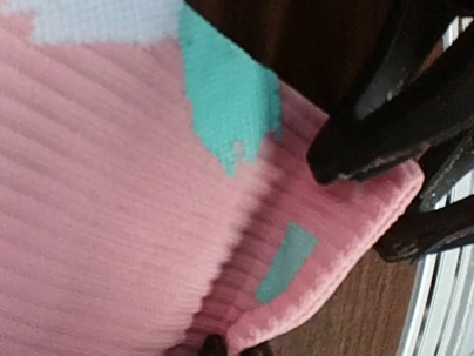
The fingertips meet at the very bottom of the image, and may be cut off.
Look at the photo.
To aim the TCP right at the pinched pink sock, is that up or down in the image?
Up.
How far does the pinched pink sock sit to either side of the jaws?
Left by 30 millimetres.
